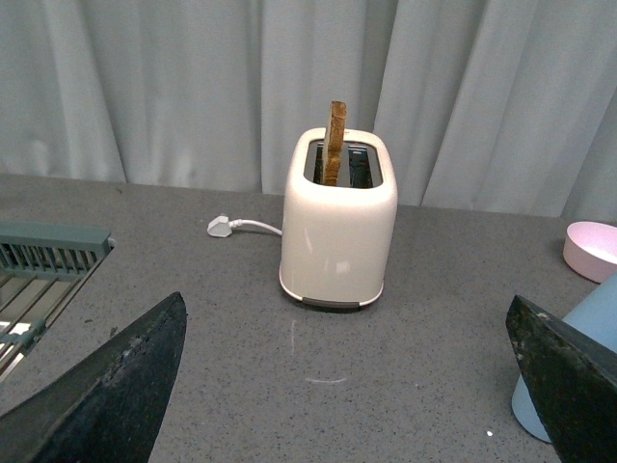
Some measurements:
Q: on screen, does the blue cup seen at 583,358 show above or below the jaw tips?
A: In the photo, the blue cup seen at 583,358 is below the jaw tips.
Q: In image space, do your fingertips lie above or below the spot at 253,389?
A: In the shot, the fingertips are above the spot at 253,389.
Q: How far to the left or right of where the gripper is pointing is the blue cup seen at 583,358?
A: My estimate is 44mm right.
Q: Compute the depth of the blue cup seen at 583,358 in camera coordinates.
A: The camera is 74mm from the blue cup seen at 583,358.
